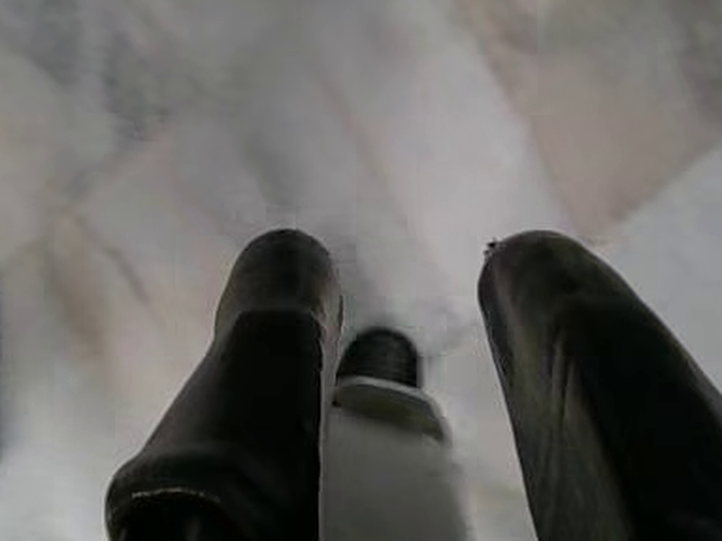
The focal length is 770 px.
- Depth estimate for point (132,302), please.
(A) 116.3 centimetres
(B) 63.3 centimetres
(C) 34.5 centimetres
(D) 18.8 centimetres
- B
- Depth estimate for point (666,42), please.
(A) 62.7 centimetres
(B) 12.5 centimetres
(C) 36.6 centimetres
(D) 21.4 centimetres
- A
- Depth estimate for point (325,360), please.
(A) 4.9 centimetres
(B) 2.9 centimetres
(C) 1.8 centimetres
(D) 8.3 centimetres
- D
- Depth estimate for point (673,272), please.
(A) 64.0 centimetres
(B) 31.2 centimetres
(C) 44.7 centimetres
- A
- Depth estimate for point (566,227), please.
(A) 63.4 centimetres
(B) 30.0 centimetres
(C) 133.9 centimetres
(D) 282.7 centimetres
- A
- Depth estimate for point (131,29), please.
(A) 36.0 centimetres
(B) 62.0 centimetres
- B
